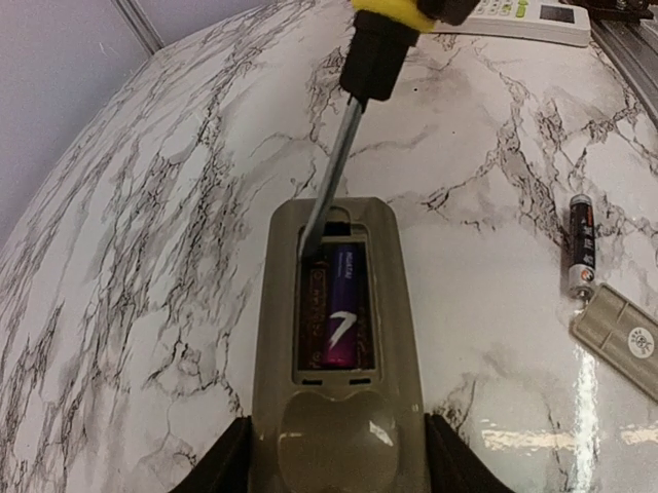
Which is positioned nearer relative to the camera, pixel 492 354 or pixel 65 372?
pixel 492 354

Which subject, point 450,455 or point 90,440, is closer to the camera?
point 450,455

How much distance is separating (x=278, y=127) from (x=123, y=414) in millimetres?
193

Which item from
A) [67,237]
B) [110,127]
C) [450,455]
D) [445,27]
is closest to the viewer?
[450,455]

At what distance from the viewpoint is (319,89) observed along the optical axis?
0.231 meters

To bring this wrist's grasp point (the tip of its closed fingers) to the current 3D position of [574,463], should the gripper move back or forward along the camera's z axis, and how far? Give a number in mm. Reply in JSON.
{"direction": "back", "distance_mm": 18}

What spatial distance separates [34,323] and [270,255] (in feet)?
0.822

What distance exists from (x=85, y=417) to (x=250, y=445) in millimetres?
134

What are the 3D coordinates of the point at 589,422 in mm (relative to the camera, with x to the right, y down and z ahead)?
(79, 53, 80)

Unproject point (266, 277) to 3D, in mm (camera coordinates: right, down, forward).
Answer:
(-23, 8, 114)

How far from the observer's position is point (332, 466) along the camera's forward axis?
0.240 feet

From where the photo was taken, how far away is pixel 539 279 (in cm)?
11.1

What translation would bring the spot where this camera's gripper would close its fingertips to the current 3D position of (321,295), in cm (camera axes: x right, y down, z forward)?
(-0.6, -4.0, 1.7)

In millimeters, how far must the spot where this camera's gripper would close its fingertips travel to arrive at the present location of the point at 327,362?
23

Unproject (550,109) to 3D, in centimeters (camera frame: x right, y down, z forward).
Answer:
(11.7, -7.8, 15.3)

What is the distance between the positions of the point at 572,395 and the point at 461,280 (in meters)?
0.058

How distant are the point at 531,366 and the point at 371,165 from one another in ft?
0.385

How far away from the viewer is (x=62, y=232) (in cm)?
27.1

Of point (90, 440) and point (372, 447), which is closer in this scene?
point (372, 447)

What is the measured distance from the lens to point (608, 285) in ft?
0.320

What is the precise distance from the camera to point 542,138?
0.145 m

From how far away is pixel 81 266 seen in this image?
0.723ft

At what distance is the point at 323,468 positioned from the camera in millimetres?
73

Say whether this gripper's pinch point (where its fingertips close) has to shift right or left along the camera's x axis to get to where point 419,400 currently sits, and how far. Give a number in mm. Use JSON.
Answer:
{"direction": "right", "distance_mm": 22}

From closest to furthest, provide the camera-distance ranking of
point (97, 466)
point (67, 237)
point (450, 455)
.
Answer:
point (450, 455)
point (97, 466)
point (67, 237)

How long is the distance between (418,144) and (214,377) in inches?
5.77

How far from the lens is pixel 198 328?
0.492ft
